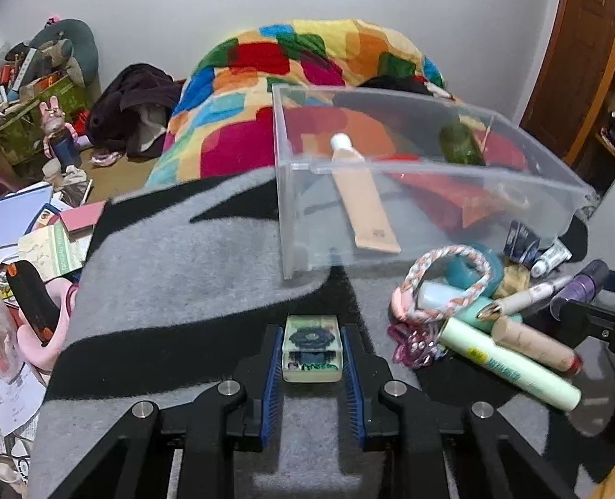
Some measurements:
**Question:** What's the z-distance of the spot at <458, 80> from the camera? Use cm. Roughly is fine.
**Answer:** 160 cm

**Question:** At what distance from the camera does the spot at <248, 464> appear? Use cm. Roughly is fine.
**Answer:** 10 cm

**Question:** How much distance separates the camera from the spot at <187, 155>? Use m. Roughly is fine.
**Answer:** 0.39 m

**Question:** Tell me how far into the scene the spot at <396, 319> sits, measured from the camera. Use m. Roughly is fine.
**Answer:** 0.15 m

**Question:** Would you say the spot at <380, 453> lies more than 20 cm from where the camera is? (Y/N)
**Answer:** N

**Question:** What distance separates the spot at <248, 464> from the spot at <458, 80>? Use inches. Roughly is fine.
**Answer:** 90 in

